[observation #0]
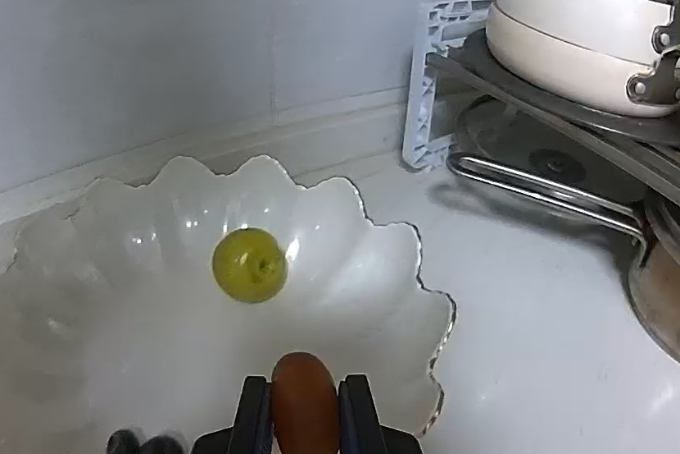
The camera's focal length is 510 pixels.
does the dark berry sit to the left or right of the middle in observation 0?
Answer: Left
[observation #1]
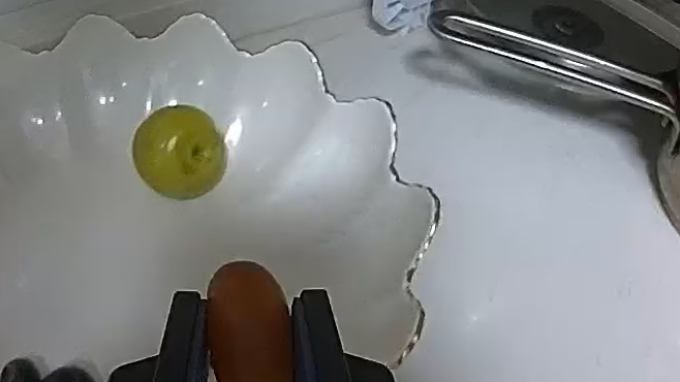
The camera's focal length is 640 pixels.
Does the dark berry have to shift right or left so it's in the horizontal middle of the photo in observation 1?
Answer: Right
